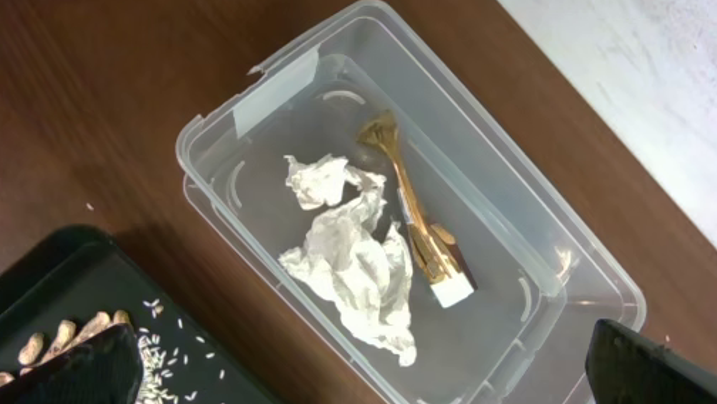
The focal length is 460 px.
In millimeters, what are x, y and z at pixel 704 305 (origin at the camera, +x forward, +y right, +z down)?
(486, 372, 111)

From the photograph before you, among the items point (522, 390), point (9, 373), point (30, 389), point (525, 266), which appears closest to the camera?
point (30, 389)

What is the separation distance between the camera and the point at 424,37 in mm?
454

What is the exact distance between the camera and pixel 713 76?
1.255 feet

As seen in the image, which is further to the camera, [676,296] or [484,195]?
[676,296]

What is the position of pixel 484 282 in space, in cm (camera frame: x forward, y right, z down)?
(42.2, 11.5, 7.3)

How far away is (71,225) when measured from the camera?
351 mm

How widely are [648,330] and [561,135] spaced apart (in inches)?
8.52

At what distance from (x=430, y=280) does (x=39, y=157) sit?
321 mm

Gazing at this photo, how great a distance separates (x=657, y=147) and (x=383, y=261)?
1.068ft

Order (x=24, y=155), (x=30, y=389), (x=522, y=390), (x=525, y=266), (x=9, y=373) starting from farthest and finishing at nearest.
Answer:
(x=525, y=266)
(x=522, y=390)
(x=24, y=155)
(x=9, y=373)
(x=30, y=389)

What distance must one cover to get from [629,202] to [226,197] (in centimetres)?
41.0

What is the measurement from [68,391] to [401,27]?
319 millimetres

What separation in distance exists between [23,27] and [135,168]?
0.475 ft

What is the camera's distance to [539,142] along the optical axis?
46.8 centimetres

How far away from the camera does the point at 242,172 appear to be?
384mm

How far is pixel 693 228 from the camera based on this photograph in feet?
1.638

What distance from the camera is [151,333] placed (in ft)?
1.141

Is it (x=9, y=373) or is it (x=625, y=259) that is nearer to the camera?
(x=9, y=373)

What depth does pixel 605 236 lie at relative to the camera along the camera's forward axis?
0.469 m

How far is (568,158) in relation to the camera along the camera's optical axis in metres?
0.474

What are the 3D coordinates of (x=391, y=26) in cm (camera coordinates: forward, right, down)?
(34.3, 2.5, -13.2)
